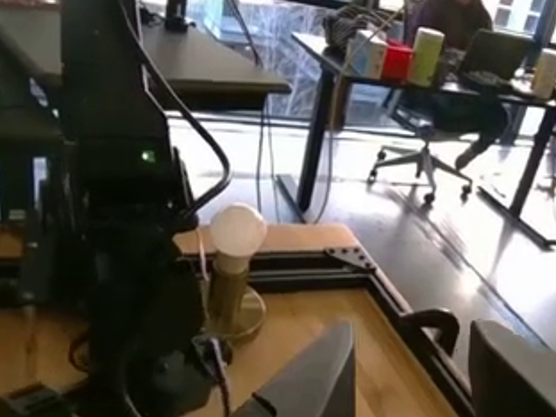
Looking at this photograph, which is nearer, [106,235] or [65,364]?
[106,235]

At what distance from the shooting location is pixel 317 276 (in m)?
0.786

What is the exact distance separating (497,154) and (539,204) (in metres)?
0.632

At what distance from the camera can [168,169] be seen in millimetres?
430

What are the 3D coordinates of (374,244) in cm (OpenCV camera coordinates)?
(46.9, 17.1, 274.6)

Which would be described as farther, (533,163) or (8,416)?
(533,163)

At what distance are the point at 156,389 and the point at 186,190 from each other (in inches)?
5.64

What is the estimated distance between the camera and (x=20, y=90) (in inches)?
41.16

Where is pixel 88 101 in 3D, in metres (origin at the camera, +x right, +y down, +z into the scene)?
(-0.127, -0.073, 0.426)

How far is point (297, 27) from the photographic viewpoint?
372.5 cm

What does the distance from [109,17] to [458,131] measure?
9.690 ft

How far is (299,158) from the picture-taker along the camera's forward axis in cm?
348.3

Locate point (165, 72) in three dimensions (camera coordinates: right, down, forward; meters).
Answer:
(-0.195, -0.242, 1.097)

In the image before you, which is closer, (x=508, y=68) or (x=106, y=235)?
(x=106, y=235)

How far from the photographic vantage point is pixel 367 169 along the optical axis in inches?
143.11

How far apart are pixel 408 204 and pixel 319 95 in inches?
36.78

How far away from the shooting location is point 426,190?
135.46 inches

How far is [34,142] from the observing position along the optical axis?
95.9 centimetres

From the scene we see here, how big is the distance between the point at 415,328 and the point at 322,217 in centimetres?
221.4

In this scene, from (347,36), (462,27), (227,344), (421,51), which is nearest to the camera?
(227,344)

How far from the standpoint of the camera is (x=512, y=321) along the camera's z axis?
230.2cm

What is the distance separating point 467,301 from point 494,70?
114.9 cm

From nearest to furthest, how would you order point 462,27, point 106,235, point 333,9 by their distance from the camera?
1. point 106,235
2. point 462,27
3. point 333,9
